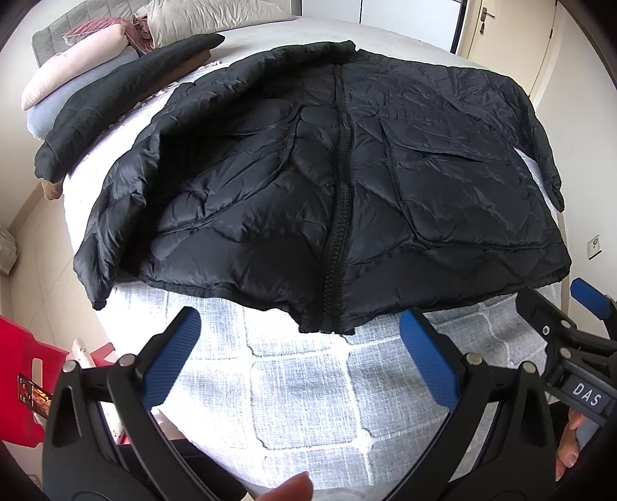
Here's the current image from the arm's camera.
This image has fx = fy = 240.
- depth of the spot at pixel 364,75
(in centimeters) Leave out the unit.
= 34.2
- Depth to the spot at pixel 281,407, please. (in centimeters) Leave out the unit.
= 13.7
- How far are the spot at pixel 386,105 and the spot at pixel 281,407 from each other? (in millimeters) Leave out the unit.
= 372
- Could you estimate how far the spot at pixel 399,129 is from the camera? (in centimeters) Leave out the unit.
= 24.0
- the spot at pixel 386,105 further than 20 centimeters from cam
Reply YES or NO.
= YES
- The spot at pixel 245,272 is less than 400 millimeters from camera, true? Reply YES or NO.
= YES
